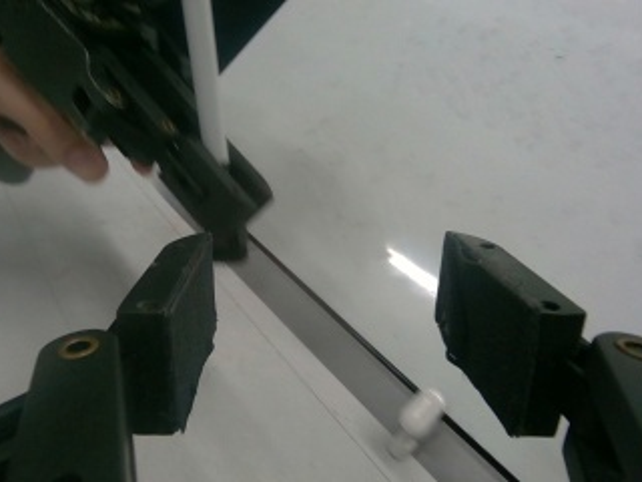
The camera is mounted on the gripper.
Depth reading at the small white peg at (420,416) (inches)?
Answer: roughly 7.8 in
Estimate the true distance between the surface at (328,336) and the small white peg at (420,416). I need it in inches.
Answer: roughly 3.2 in
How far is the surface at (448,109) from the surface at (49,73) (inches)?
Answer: roughly 8.2 in
